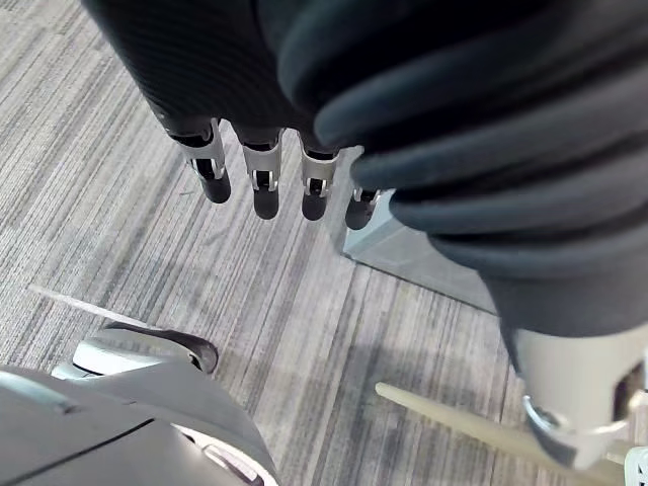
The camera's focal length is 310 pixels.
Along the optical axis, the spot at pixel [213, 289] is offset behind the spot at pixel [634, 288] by 476 mm.
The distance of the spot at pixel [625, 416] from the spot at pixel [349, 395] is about 493 mm.
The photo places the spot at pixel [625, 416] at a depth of 105 mm.
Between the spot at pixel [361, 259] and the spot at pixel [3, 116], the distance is 693 mm.
